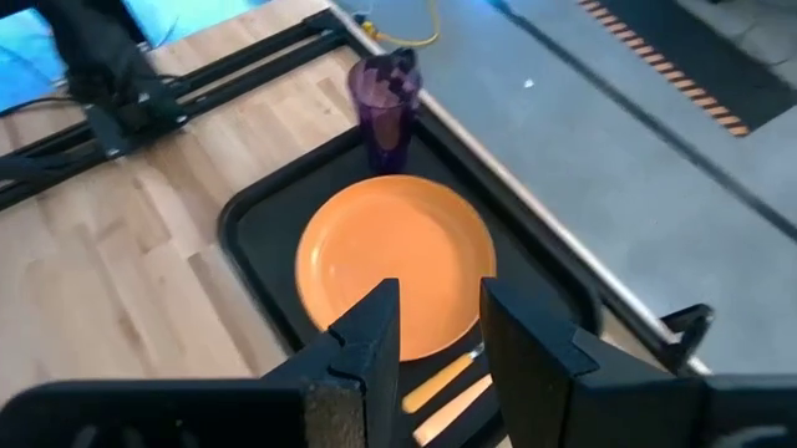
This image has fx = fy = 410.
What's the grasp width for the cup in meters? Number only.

0.080

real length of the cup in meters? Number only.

0.146

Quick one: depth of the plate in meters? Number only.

0.564

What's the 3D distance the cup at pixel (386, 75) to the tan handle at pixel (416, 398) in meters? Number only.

0.406

